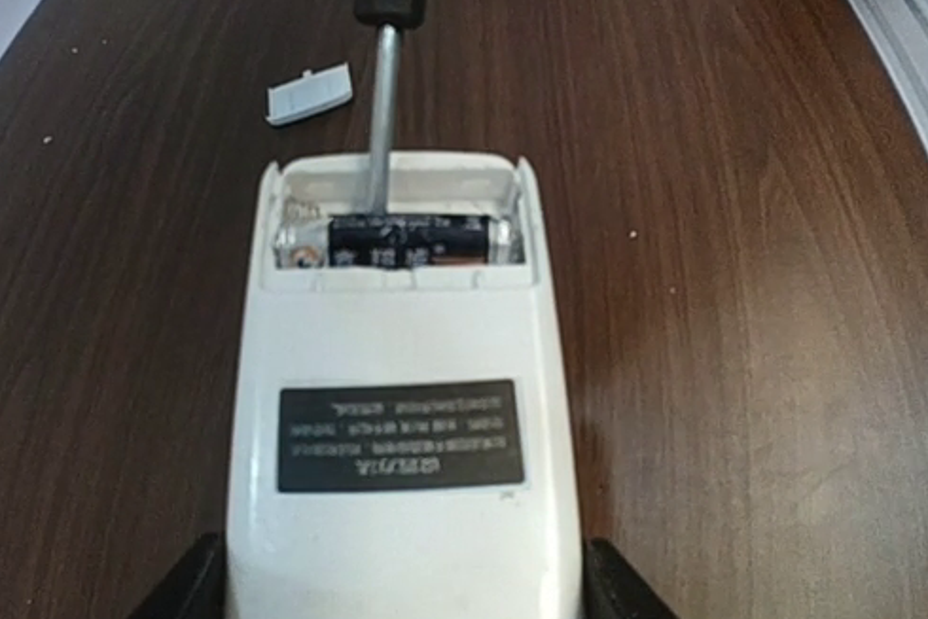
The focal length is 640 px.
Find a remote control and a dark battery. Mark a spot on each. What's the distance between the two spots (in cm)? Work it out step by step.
Remote control: pixel (402, 337), depth ≈ 10.1 cm
Dark battery: pixel (411, 237), depth ≈ 11.3 cm
Offset across the image ≈ 1.6 cm
Depth offset = 11.3 - 10.1 = 1.2 cm
Total distance = √(offset across the image² + depth offset²) = √(1.6² + 1.2²) = 2.0 cm
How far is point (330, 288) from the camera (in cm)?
10.6
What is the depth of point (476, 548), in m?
0.082
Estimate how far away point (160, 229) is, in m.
0.328
